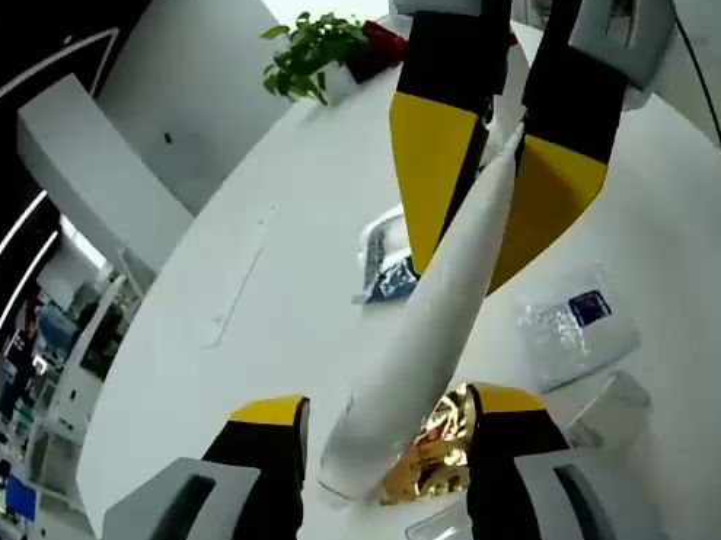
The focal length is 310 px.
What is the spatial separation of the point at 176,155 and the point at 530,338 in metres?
3.554

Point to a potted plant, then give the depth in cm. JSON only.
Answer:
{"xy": [312, 47], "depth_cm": 73.1}

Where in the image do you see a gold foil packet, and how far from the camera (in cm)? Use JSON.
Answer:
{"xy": [424, 450], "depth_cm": 14.9}

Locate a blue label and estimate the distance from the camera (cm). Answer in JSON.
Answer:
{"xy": [574, 323], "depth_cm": 14.2}

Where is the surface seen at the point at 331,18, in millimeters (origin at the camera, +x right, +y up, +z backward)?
(-107, 847, -788)

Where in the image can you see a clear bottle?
(437, 539)

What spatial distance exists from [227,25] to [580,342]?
289.8 cm

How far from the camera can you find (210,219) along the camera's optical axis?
0.821m

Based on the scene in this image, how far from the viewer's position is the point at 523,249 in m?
0.066

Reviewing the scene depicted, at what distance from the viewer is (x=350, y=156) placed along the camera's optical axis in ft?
1.594

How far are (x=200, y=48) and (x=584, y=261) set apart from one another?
119.74 inches

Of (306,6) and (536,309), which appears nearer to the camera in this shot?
(536,309)

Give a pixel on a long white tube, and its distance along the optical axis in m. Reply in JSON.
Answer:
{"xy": [431, 313], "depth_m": 0.065}

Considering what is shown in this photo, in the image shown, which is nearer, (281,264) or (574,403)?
(574,403)

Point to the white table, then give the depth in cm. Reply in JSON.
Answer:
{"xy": [261, 335], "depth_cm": 30.7}

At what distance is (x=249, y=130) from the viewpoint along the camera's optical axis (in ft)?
8.354

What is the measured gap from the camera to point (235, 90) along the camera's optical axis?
2244 mm

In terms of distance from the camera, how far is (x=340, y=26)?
2.373ft

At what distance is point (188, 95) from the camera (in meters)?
2.264

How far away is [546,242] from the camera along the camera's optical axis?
0.203 feet

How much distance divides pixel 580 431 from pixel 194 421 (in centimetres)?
34.9

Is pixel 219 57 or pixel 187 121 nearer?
pixel 219 57

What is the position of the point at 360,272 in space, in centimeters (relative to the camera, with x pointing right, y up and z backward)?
(0.0, -0.3, -28.3)
